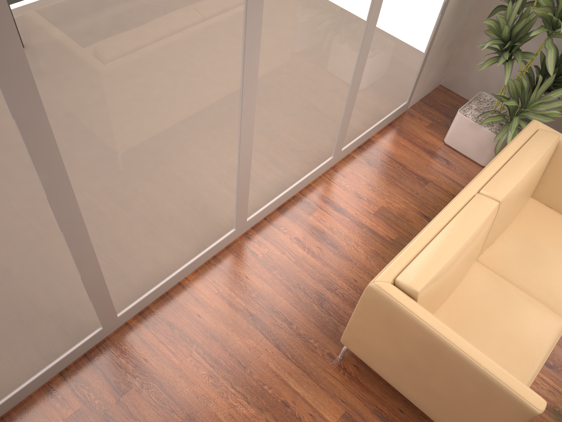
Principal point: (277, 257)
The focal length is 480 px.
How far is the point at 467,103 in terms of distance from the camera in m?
3.91

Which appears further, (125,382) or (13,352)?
(125,382)

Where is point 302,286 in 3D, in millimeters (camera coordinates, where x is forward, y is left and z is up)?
(3095, -157, -182)

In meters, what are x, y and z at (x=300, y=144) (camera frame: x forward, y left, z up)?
(3.11, -0.15, 0.73)

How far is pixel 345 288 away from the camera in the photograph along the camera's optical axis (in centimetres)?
312

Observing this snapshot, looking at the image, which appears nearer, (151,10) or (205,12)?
(151,10)

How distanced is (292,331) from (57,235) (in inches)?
57.5

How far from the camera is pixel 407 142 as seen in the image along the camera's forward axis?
4015mm

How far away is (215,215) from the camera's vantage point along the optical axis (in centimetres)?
284

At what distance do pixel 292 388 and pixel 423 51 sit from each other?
2729 millimetres

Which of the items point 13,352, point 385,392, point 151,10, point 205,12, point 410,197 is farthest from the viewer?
point 410,197

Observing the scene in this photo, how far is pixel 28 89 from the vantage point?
1.48 m

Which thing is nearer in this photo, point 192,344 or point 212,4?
point 212,4

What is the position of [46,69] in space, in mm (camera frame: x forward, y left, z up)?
(1489, 708, 579)

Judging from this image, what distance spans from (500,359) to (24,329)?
2.29 meters

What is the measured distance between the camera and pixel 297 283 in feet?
10.2

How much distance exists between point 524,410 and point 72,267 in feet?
6.59

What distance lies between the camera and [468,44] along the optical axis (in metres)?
4.15

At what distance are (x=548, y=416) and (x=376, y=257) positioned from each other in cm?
136

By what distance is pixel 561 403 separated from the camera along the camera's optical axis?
281 centimetres

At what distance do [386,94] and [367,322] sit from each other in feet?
6.74

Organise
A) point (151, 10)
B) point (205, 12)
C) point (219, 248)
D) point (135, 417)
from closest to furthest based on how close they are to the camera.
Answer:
1. point (151, 10)
2. point (205, 12)
3. point (135, 417)
4. point (219, 248)

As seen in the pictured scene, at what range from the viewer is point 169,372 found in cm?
268
